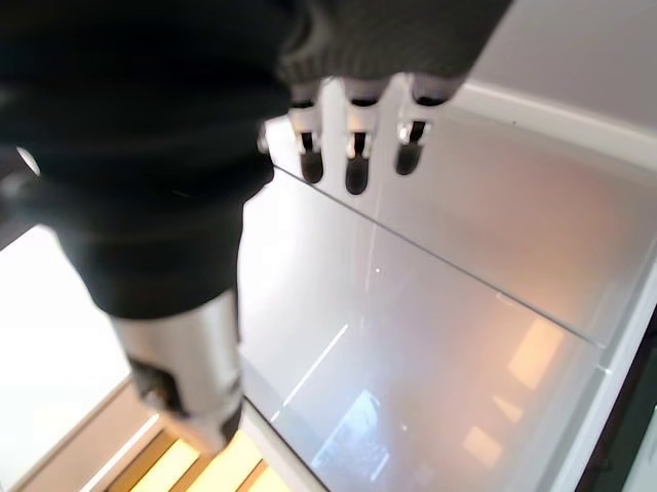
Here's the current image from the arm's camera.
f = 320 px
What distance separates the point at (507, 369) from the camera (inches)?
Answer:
16.5 inches
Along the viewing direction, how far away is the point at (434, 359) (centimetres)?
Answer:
43.8 centimetres
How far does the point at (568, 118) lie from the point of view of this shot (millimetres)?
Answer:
563 millimetres
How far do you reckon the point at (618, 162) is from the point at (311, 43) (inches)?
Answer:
28.1 inches
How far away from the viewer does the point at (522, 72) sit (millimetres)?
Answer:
571 millimetres
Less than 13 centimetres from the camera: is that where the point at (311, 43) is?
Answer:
Yes
